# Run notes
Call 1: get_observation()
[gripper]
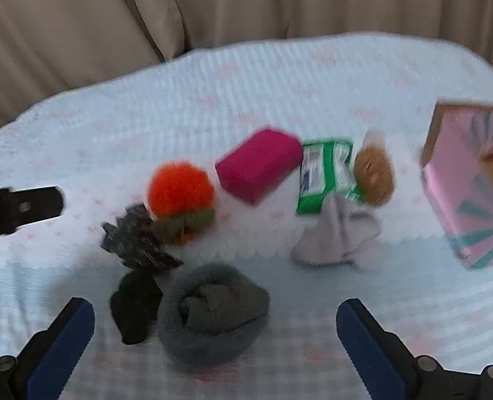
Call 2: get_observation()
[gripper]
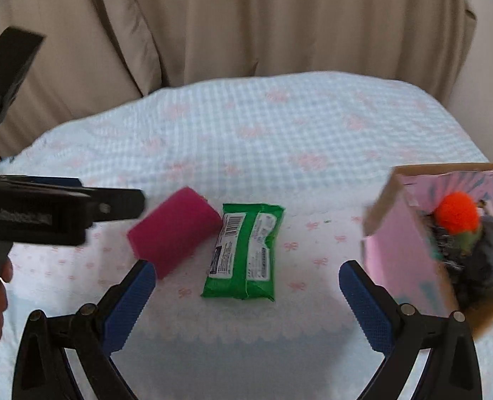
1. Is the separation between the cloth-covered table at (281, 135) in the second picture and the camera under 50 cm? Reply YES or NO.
YES
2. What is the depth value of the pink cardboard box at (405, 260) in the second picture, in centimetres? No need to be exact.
Around 14 cm.
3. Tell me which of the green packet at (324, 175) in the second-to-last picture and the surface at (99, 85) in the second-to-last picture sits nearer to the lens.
The green packet at (324, 175) in the second-to-last picture is closer.
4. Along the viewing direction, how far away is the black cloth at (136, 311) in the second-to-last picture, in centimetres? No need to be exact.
Close to 24 cm.
